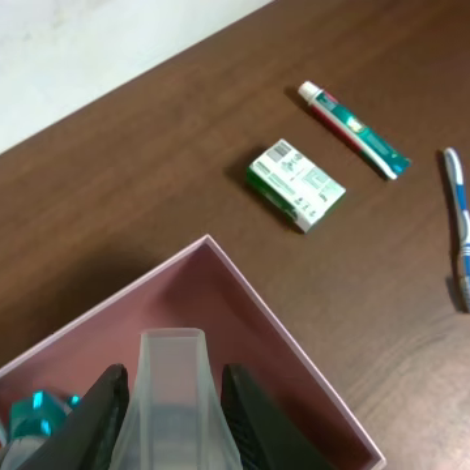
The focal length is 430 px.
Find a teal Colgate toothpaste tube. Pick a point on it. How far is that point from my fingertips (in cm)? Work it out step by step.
Where the fingertips would meet: at (175, 385), depth: about 9.5 cm
Teal Colgate toothpaste tube: at (359, 136), depth: about 46.2 cm
Ahead = object depth - fingertip depth = 46.2 - 9.5 = 36.7 cm
Right of the fingertips: about 19.8 cm
Down from the fingertips: about -14.3 cm
Straight-line distance = sqrt(ahead^2 + right^2 + down^2) = sqrt(36.7^2 + 19.8^2 + (-14.3)^2) = 44.1 cm
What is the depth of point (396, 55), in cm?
53.8
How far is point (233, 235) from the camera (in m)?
0.428
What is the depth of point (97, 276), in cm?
40.2
